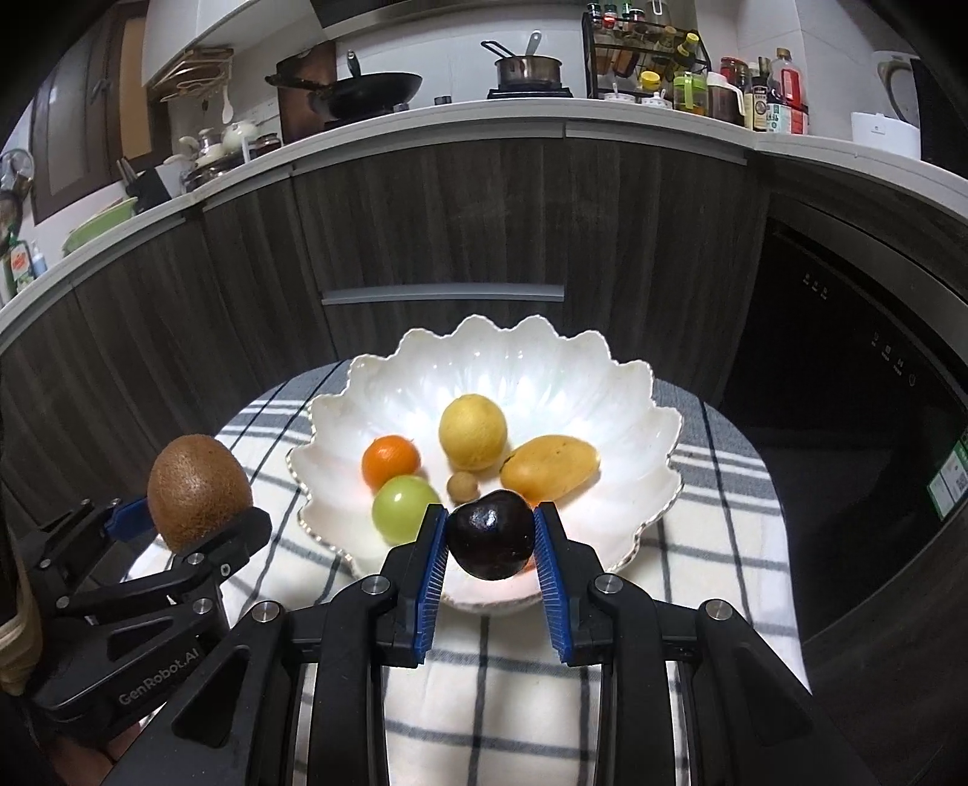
How far should the jaws open to grab the dark round fruit near (489, 533)? Answer in a sentence.
Side to side, the width of the dark round fruit near (489, 533) is about 27 millimeters.
Is the checked cloth near (492, 710) farther from the camera than the dark round fruit near (489, 533), or is it the other way around? Answer in a sentence.
Of the checked cloth near (492, 710) and the dark round fruit near (489, 533), the one farther from the camera is the checked cloth.
